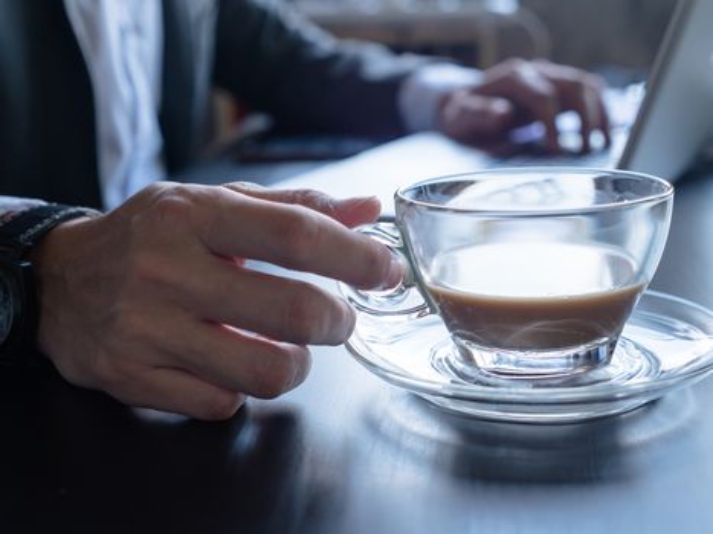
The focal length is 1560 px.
**Estimate how far from the lens the glass coffee cup is. (Unit: centimeters) Round it.**
55 centimetres.

**how long the glass coffee cup in real life
(Unit: centimeters) Round it.**
11 centimetres.

